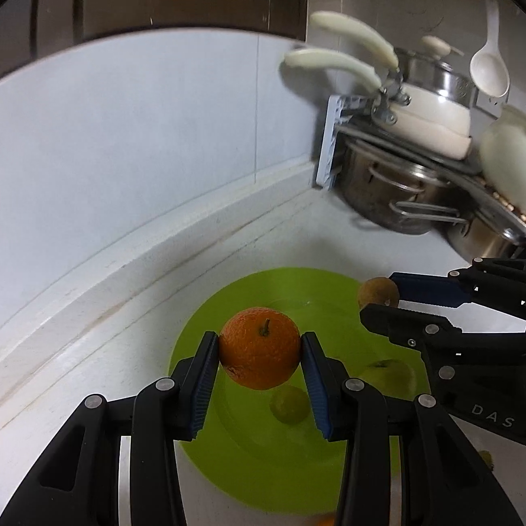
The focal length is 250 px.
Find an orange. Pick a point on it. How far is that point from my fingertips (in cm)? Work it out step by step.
Where the fingertips would meet: pixel (259, 339), depth ≈ 13.1 cm
Orange: pixel (259, 347), depth ≈ 10.1 cm
Forward = object depth − fingertip depth = 10.1 − 13.1 = -3.0 cm
Right of the fingertips ≈ 0.0 cm
Down from the fingertips ≈ -0.4 cm
Straight-line distance = √(forward² + right² + down²) = √((-3.0)² + 0.0² + (-0.4)²) = 3.0 cm
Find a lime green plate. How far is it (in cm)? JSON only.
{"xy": [222, 453], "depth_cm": 13.8}
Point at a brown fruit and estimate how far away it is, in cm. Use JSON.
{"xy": [378, 292], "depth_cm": 13.7}
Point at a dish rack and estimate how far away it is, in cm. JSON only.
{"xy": [400, 145], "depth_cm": 25.6}
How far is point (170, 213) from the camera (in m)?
0.245
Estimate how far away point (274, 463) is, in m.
0.138
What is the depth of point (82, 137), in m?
0.132
